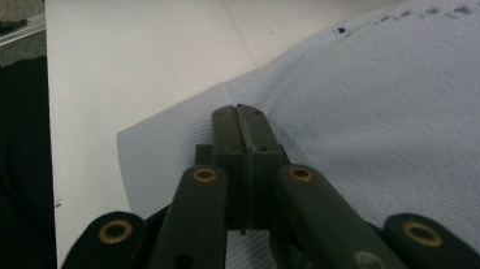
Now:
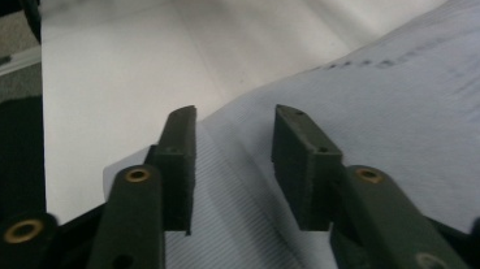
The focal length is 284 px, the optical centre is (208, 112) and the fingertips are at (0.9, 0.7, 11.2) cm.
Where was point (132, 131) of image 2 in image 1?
[145, 90]
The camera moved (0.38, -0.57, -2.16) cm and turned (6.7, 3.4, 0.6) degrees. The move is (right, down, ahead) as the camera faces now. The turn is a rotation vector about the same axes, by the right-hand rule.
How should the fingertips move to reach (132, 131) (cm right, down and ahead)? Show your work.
In image 1: (145, 90)
Lens distortion: small
Corrected for the turn = (145, 90) rotated by (-6.7, -3.4, -0.6) degrees = (127, 124)
Disparity in y = 124 - 131 = -7 px, too small to triangulate
Depth by eye ≈ 16.8 cm
Right of the camera = (x - centre x) · depth / focal length = (132 - 208) · 16.8 / 284 = -4.5 cm
Down from the camera = (y - centre y) · depth / focal length = (131 - 112) · 16.8 / 284 = 1.1 cm
Offset = (right, down, depth) - fingertips = (-4.5, 1.1, 16.8) - (0.9, 0.7, 11.2) = (-5.4, 0.4, 5.6) cm
Would closing now pinch that exact spot? no
